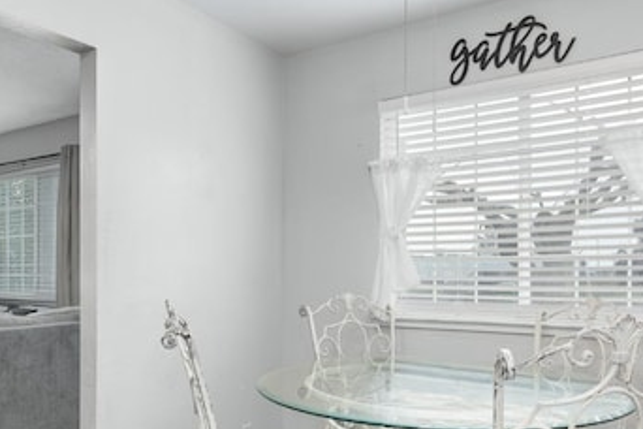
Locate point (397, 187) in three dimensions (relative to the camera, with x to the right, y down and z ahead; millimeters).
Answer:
(411, -134, 3171)

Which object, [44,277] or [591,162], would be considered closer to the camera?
[591,162]

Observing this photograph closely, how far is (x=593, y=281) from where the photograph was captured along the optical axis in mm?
2613

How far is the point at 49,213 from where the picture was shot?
18.8ft

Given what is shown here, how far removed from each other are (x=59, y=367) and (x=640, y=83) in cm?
369

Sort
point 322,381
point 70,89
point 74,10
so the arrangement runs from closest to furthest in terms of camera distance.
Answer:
1. point 322,381
2. point 74,10
3. point 70,89

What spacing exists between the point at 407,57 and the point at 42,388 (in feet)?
9.80

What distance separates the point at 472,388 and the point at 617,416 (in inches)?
21.2

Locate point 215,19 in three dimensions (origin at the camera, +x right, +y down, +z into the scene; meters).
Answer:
(-0.56, -1.02, 3.31)

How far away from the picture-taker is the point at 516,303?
2.82m

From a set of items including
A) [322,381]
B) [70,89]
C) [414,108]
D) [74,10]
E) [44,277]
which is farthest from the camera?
[44,277]

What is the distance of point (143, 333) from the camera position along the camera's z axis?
2.76m

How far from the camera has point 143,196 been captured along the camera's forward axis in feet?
9.27

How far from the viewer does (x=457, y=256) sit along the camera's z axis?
3.05 meters

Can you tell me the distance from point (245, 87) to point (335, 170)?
0.69 metres

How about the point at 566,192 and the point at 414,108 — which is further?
the point at 414,108

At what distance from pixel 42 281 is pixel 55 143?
130 cm

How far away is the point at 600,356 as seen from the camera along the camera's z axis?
247 cm

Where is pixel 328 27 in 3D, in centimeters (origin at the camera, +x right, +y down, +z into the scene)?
(4, -100, 336)

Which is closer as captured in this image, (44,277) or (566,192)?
(566,192)

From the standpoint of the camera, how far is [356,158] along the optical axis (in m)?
3.42

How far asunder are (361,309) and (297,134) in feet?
3.79

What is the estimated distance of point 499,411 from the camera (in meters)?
1.20
